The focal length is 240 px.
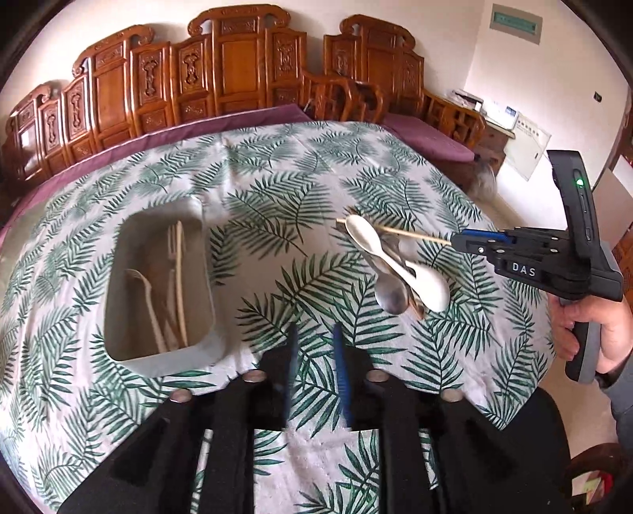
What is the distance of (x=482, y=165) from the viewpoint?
1.279 meters

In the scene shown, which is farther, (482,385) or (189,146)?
(189,146)

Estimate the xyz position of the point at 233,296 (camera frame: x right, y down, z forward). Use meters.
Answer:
(-0.093, 0.031, 0.261)

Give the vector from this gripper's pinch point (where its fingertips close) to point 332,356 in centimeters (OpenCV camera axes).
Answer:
(1.6, 5.2, 10.0)

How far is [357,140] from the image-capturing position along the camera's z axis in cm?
57.2

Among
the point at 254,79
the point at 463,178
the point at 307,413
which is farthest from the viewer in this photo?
the point at 463,178

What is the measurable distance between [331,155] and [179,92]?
3.254 feet

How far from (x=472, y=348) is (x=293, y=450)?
0.233 meters

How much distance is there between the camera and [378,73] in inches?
41.83

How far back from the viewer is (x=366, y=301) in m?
0.274

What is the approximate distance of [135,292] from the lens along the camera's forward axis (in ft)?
0.790

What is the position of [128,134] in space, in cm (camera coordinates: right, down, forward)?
(-96.7, -69.5, 82.4)

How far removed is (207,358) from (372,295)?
0.193 metres

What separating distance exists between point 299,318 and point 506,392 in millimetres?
280

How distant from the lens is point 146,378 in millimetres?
187

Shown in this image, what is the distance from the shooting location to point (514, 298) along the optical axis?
29.8cm

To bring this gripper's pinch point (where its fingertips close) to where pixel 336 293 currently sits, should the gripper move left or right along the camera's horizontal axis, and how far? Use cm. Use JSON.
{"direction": "right", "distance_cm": 2.4}

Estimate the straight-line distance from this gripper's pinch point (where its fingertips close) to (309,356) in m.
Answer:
0.111

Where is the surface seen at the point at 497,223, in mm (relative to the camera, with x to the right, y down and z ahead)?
(1227, -310, 1298)

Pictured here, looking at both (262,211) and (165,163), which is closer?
(262,211)

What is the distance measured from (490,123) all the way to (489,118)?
0.344 meters

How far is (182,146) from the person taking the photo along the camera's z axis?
497 millimetres

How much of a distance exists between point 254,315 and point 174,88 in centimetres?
124.9

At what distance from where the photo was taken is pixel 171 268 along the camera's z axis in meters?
0.270

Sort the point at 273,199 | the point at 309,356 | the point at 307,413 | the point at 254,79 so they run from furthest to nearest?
the point at 254,79 > the point at 273,199 > the point at 309,356 > the point at 307,413

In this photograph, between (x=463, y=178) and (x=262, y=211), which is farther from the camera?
(x=463, y=178)

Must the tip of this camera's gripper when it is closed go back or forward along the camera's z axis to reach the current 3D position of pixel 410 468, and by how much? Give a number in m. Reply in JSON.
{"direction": "back", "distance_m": 0.087}
